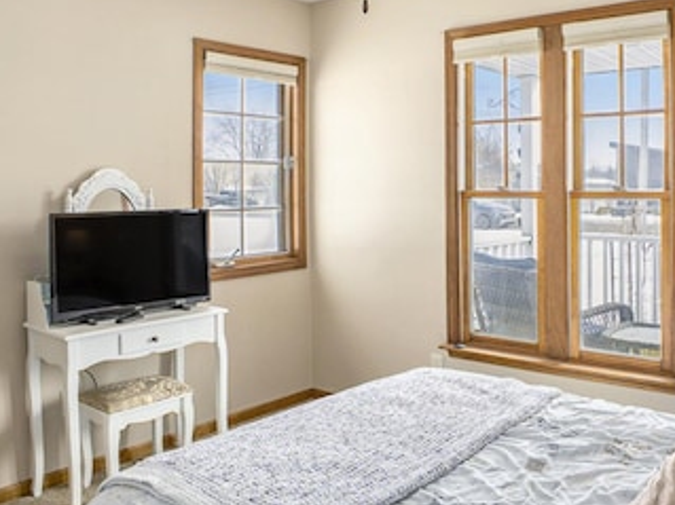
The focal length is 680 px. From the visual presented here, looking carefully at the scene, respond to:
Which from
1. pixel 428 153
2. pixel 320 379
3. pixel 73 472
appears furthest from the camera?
pixel 320 379

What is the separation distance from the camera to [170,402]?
3528 millimetres

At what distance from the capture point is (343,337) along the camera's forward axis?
15.3 ft

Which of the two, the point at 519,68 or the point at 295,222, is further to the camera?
the point at 295,222

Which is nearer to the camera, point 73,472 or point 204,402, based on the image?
point 73,472

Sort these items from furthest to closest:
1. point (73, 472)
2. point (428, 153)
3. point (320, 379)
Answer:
point (320, 379) → point (428, 153) → point (73, 472)

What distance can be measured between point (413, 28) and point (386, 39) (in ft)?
0.73

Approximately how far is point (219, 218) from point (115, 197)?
705mm

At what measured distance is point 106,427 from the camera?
133 inches

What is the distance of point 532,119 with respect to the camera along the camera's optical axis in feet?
12.0

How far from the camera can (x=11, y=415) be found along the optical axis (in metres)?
3.67

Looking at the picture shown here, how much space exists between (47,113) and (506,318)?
2.66 meters

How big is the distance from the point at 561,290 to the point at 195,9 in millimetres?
2684

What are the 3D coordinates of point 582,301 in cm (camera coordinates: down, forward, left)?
(27, 358, -135)

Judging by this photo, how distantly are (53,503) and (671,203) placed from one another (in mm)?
3278

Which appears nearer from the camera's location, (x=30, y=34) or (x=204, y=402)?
(x=30, y=34)

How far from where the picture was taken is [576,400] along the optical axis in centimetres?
250

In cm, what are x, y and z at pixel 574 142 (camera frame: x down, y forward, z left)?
(-59, 349, -128)

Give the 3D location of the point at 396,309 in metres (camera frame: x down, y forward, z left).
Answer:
(0.35, 4.35, -0.39)

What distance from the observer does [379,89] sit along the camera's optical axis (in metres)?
4.31

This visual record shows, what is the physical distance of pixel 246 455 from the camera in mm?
2148

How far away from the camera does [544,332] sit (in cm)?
369

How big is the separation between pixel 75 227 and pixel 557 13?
2635 mm
